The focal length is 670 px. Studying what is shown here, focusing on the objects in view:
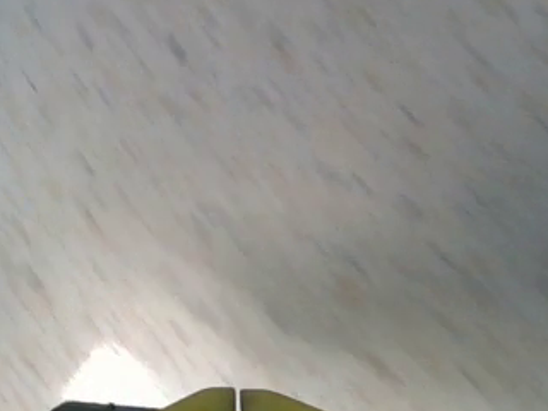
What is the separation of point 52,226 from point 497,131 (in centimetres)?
11.8

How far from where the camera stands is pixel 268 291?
167 millimetres

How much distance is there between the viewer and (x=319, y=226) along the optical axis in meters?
0.17

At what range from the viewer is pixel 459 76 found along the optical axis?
0.16m

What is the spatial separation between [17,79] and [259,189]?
0.08 meters

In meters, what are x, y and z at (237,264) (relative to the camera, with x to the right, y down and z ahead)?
(-0.009, 0.015, 0.169)

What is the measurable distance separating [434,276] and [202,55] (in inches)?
3.16

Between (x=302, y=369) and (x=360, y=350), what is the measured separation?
0.58 inches

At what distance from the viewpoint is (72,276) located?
180 mm

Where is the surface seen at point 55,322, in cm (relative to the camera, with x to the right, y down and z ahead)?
(-5.9, 3.2, 18.0)

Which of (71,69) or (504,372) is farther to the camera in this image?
(71,69)

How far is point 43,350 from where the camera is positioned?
0.594ft

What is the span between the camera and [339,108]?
165 mm

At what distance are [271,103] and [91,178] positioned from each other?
53mm

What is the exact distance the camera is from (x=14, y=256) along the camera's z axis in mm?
184

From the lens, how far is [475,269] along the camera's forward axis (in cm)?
15.6

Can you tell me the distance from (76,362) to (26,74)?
0.08 m

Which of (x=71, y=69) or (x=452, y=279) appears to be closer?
(x=452, y=279)

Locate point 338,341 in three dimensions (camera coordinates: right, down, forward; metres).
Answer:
(0.015, 0.032, 0.163)

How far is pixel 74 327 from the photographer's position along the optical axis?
0.18m

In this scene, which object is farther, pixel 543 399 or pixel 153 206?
pixel 153 206
